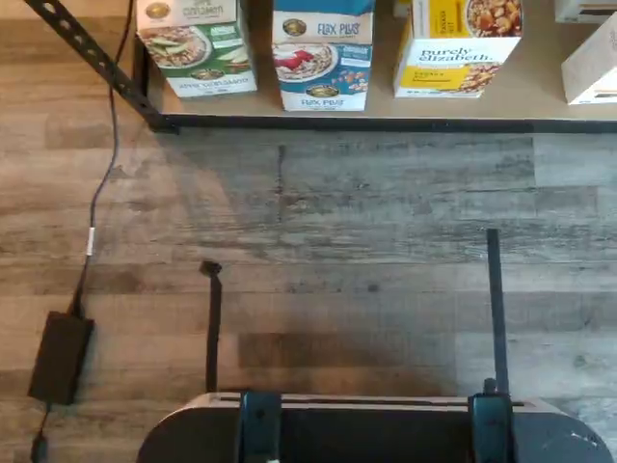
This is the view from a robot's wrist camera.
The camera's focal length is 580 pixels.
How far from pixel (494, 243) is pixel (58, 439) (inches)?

30.4

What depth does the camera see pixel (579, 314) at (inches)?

36.9

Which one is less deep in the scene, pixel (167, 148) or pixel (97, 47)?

pixel (97, 47)

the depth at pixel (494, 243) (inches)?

37.6

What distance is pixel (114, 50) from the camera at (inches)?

39.4

